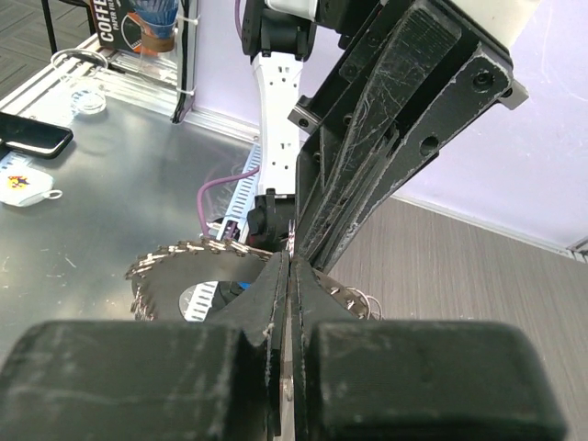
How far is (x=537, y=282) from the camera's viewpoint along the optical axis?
0.748 meters

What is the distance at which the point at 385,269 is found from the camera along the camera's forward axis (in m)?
0.660

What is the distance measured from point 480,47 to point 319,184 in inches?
3.53

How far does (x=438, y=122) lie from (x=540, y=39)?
1.956 ft

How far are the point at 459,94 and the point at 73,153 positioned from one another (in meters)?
0.666

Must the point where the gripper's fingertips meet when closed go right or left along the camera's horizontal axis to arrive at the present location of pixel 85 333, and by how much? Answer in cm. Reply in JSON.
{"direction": "left", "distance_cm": 1.7}

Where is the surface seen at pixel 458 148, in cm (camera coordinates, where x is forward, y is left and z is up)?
(75.9, -34.7, 15.2)

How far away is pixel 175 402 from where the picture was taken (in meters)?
0.034

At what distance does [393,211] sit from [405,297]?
200mm

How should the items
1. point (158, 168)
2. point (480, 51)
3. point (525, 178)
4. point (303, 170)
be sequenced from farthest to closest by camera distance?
1. point (525, 178)
2. point (158, 168)
3. point (303, 170)
4. point (480, 51)

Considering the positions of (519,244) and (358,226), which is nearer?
(358,226)

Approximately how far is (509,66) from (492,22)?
0.069 ft

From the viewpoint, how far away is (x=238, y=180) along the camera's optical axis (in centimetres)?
68.7

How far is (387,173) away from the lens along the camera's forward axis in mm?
159

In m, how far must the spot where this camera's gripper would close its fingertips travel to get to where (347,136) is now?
0.060

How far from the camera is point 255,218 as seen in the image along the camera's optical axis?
50.5 cm

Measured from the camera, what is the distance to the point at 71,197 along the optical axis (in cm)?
57.4

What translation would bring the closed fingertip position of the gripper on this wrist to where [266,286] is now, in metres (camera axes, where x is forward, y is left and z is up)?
(-0.043, 0.006, -0.002)

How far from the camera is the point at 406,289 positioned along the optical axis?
0.645 m

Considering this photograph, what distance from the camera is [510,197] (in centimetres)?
83.0

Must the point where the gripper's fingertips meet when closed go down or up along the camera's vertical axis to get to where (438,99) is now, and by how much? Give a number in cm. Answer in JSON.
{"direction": "up", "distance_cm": 6.9}

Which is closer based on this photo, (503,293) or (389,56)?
(389,56)

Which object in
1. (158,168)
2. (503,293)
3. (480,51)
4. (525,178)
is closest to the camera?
(480,51)

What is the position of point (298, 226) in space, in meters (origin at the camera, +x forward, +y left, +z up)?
(0.177, -0.001, -0.003)

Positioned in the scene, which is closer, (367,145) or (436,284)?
(367,145)

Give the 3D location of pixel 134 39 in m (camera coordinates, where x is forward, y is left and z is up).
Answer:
(0.819, 0.370, 0.414)

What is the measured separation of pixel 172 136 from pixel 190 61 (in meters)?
0.149
